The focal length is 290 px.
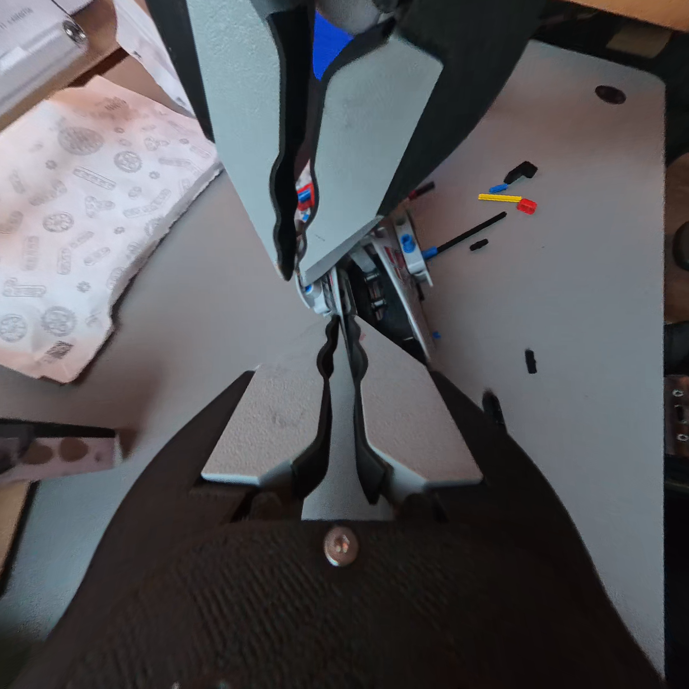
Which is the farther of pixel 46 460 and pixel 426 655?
pixel 46 460

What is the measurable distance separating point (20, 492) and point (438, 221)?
337 mm

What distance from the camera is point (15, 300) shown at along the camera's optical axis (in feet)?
0.621

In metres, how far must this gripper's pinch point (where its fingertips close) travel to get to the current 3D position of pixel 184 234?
0.172

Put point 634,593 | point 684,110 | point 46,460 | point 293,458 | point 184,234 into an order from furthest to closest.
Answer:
1. point 684,110
2. point 184,234
3. point 634,593
4. point 46,460
5. point 293,458

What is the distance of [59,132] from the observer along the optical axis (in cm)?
22.9

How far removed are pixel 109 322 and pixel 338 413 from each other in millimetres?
168

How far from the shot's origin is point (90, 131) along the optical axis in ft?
0.780

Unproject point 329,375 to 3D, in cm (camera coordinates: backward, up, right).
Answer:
(-11.1, -1.2, -0.6)

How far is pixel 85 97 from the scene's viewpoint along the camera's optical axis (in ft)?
0.825

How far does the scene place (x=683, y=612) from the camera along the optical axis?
184 millimetres

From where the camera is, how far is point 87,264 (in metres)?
0.202

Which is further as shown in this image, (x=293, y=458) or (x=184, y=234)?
(x=184, y=234)

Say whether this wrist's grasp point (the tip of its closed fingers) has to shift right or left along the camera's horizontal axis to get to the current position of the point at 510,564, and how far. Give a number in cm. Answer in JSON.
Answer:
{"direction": "right", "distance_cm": 2.8}

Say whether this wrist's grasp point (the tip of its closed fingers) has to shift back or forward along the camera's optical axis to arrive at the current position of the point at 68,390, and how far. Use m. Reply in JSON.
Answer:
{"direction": "forward", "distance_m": 0.033}

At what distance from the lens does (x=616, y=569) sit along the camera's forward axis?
0.164 m

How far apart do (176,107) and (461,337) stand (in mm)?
361

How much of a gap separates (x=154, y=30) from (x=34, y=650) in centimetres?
47.9

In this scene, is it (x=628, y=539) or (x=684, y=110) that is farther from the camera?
(x=684, y=110)

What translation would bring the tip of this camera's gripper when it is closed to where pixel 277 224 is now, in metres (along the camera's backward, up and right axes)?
(0.040, 0.032, -0.026)

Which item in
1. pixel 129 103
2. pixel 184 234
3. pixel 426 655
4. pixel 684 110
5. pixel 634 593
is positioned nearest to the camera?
pixel 426 655

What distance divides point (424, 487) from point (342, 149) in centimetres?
9.1

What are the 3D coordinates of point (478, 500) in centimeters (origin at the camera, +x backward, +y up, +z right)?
(-6.0, -3.3, 2.8)

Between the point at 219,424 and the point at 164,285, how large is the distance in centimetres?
18.6

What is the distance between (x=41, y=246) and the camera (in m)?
0.205

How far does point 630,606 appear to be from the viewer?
158 millimetres

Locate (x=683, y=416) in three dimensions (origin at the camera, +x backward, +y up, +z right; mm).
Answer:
(-245, -61, 287)
